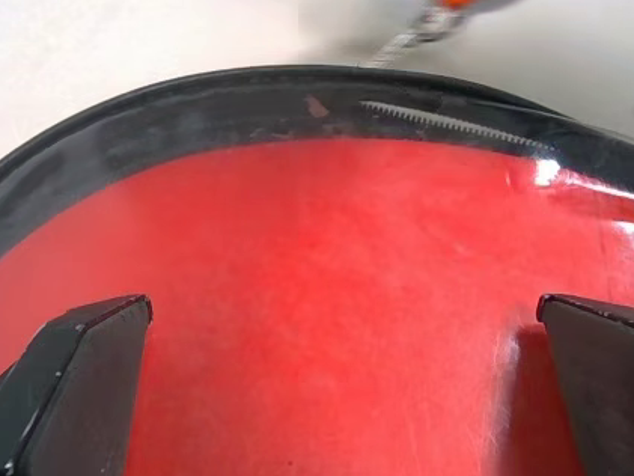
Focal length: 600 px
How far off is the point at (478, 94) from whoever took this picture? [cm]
The point at (478, 94) sits about 14.4 centimeters away.
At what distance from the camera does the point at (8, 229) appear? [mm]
126 millimeters from the camera.
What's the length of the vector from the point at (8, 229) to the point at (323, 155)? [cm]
Roughly 7.2 centimeters.
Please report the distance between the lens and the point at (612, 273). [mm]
Looks like 117 millimeters.
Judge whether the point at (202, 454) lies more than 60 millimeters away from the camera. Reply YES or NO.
YES
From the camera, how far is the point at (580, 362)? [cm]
About 9.0 centimeters.
